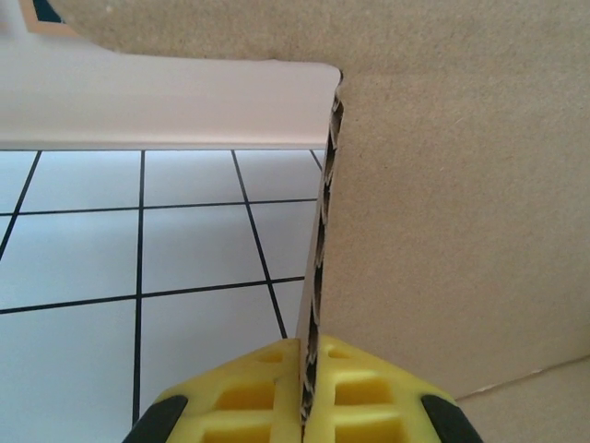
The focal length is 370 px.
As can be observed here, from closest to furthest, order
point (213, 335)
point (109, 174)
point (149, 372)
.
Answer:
point (149, 372), point (213, 335), point (109, 174)

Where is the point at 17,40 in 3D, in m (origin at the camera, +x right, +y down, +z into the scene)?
(-0.260, -0.173, 0.342)

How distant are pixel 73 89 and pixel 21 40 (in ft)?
0.19

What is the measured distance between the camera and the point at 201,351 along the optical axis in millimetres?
246

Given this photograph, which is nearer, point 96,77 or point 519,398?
point 519,398

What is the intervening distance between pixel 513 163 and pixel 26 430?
0.861 ft

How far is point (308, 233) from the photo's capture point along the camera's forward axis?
0.35m

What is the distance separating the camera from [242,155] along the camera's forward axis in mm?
430

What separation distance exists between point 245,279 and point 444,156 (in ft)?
0.75

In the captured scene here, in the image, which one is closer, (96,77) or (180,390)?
(180,390)

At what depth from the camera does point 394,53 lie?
6.6cm

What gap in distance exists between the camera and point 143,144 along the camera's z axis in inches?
16.60

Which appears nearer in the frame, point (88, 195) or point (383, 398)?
point (383, 398)

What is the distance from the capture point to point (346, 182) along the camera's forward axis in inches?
3.33

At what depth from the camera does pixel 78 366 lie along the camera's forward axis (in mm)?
225

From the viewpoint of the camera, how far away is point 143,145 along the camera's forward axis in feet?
1.38

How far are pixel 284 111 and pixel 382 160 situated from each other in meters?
0.40

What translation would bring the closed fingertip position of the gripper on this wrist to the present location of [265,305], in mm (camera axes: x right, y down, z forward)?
(-23, 29, 189)

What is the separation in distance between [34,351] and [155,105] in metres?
0.28

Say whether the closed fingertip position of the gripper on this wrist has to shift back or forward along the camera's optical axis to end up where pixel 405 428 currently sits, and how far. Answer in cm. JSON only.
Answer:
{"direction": "back", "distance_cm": 3.7}

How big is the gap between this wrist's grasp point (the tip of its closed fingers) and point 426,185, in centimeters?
5.6

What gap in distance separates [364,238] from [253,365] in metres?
0.05

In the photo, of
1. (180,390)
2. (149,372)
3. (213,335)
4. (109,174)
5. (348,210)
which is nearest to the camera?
(180,390)

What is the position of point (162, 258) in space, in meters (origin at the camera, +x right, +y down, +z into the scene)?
(-0.107, 0.029, 0.298)

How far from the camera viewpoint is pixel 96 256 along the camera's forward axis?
0.949ft

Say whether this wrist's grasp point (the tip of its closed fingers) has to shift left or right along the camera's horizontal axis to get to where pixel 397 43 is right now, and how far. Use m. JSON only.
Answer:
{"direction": "right", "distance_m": 0.017}

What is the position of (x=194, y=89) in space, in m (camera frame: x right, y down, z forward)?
(-0.112, -0.153, 0.416)
